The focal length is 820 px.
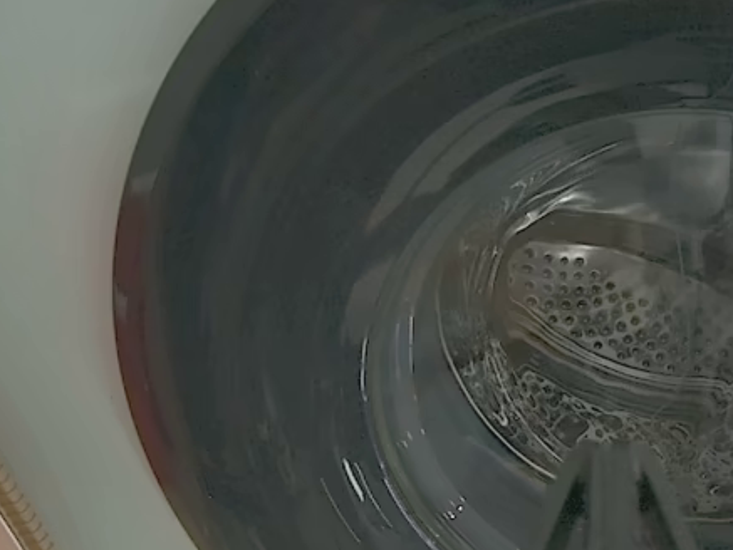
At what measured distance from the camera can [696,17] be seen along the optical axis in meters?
0.29

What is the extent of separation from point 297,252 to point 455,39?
11.9 centimetres

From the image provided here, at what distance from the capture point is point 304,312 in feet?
1.32

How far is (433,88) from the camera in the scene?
339 millimetres

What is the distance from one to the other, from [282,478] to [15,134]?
20.0cm

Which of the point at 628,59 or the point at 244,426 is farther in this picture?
the point at 244,426

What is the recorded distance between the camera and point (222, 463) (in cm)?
44.4

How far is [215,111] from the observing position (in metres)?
0.38

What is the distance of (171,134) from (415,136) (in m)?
0.11

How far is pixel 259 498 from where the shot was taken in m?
0.44

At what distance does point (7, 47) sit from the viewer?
0.43m

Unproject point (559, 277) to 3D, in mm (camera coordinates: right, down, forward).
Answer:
(92, -1, 401)

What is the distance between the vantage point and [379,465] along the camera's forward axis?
435mm

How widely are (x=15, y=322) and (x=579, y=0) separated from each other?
0.35 metres

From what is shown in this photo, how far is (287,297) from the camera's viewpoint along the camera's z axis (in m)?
0.40

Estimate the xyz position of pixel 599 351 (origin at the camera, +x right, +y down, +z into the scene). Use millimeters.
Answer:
(118, 37, 417)

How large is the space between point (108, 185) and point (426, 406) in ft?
0.59

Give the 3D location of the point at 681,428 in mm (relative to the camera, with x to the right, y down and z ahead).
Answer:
(163, 78, 409)

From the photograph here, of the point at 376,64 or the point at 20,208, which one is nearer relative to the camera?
the point at 376,64

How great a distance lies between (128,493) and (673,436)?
32.5cm
